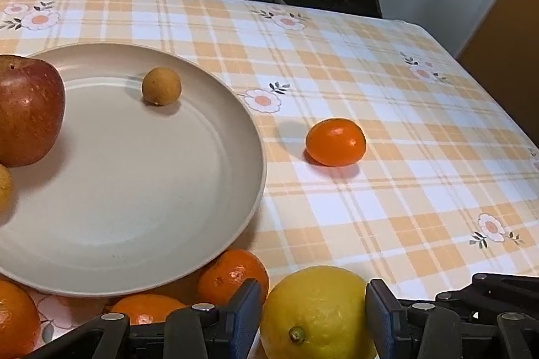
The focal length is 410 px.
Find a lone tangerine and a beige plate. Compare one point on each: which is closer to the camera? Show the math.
Lone tangerine: at (336, 143), depth ≈ 28.6 cm
Beige plate: at (127, 237), depth ≈ 20.3 cm
Compare the depths: 20.3 < 28.6
Answer: beige plate
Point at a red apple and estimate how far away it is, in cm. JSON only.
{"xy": [14, 110], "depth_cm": 16.3}
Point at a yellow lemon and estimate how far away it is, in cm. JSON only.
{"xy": [316, 323], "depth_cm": 13.9}
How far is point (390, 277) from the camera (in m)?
0.255
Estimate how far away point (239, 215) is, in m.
0.216
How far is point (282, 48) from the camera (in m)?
0.393
